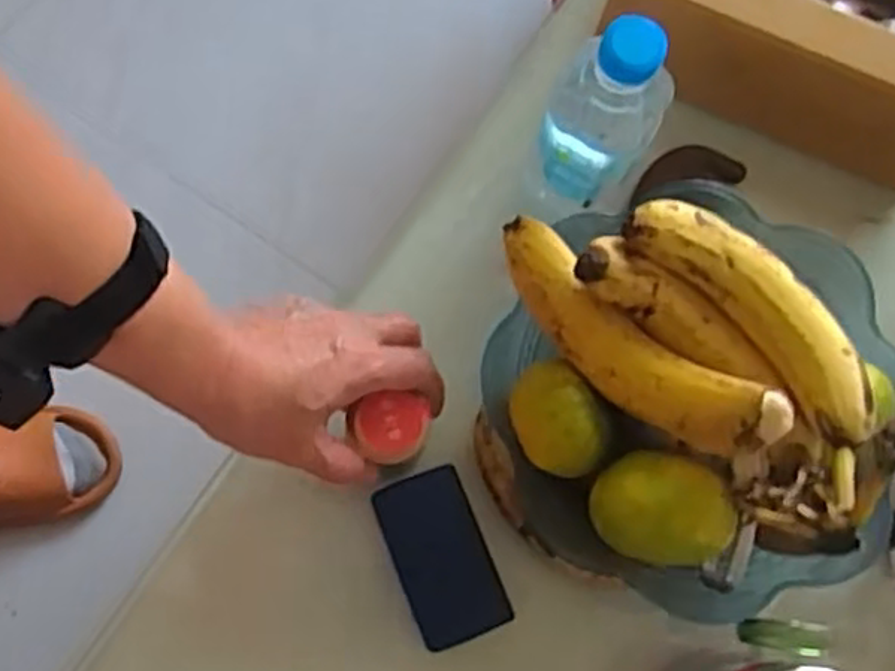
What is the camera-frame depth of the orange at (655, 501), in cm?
47.3
